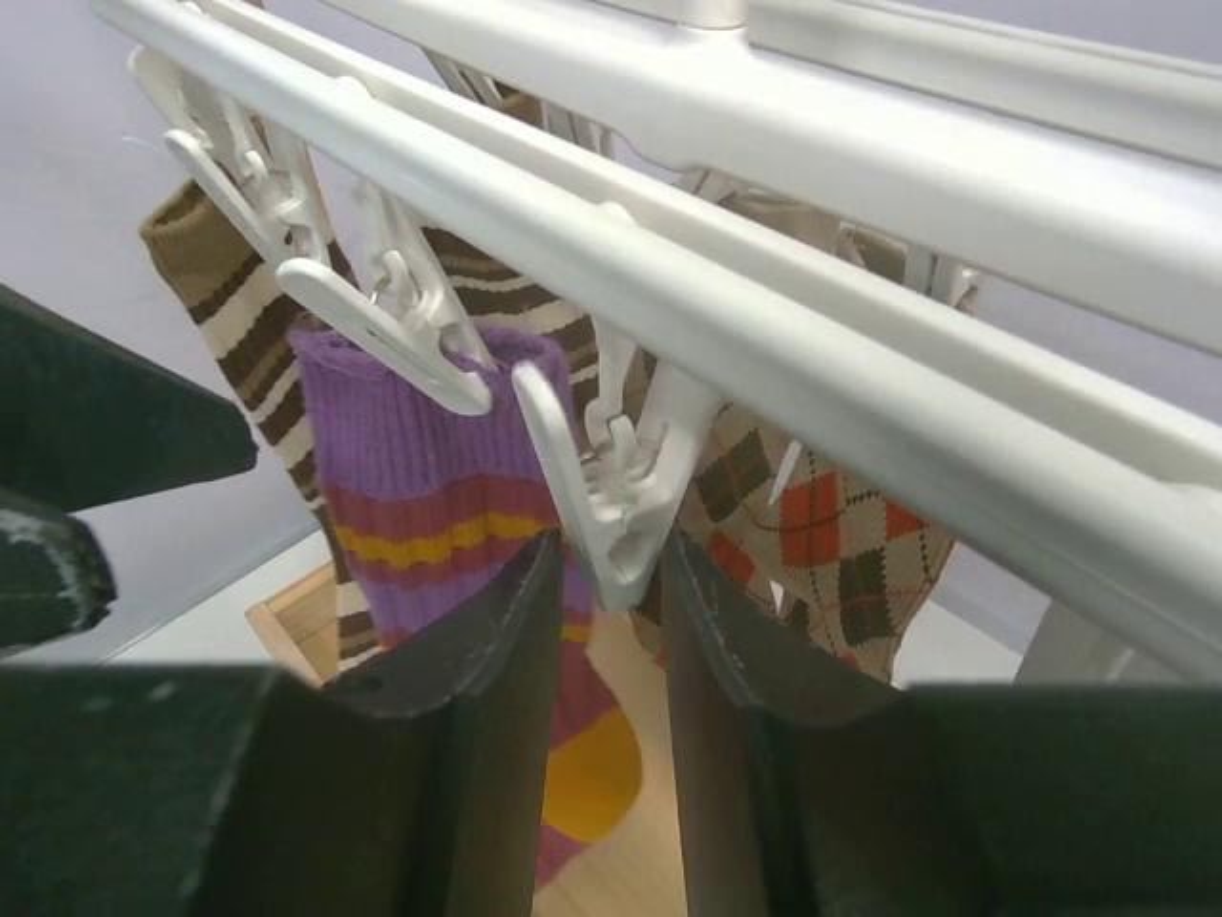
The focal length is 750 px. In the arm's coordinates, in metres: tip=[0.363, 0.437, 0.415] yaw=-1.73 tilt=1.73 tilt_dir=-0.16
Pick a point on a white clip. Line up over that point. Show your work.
White clip: at (621, 501)
Spot straight below the gripper: (610, 547)
Error right in the picture ≈ 0.003 m
Error up in the picture ≈ -0.011 m (as if seen from straight overhead; perspective puts the point's pixel above the landing spot)
Picture right, in the arm's axes = (cos(yaw), sin(yaw)) = (cos(-1.73), sin(-1.73)) = (-0.159, -0.987)
Picture up, in the arm's axes = (-sin(yaw), cos(yaw)) = (0.987, -0.159)
Move = error right × picture right + error up × picture up = 0.003 × (-0.159, -0.987) + (-0.011) × (0.987, -0.159) = (-0.011, -0.001) m
Goal = tip + move = (0.363, 0.437) + (-0.011, -0.001) = (0.352, 0.436) m
Distance to move = √((-0.011)² + (-0.001)²) = 0.011 m
Lined up before the move (within 0.02 m)? 0.011 < 0.02, so yes
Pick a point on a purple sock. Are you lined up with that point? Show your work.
Purple sock: at (411, 459)
Spot straight below the gripper: (610, 547)
Error right in the picture ≈ -0.047 m
Error up in the picture ≈ 0.032 m
Picture right, in the arm's axes = (cos(yaw), sin(yaw)) = (cos(-1.73), sin(-1.73)) = (-0.159, -0.987)
Picture up, in the arm's axes = (-sin(yaw), cos(yaw)) = (0.987, -0.159)
Move = error right × picture right + error up × picture up = -0.047 × (-0.159, -0.987) + 0.032 × (0.987, -0.159) = (0.039, 0.041) m
Goal = tip + move = (0.363, 0.437) + (0.039, 0.041) = (0.402, 0.478) m
Distance to move = √(0.039² + 0.041²) = 0.057 m
Lined up (within 0.02 m)? 0.057 ≥ 0.02, so no
